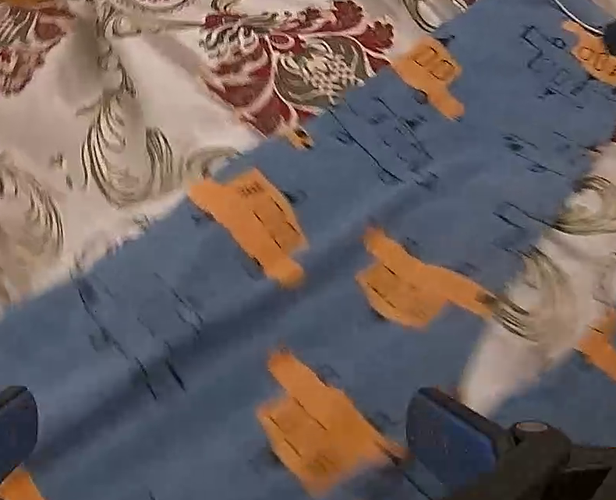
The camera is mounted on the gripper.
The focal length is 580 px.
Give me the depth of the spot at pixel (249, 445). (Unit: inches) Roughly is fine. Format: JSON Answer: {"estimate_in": 9}
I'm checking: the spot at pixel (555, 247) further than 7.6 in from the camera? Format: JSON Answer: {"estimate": true}
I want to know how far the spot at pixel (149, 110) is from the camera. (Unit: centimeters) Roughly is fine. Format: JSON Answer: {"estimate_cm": 36}
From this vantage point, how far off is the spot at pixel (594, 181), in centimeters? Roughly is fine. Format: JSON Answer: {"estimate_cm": 35}
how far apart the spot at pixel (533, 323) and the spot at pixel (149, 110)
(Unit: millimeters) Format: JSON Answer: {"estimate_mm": 266}
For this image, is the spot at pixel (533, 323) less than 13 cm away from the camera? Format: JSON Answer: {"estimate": false}
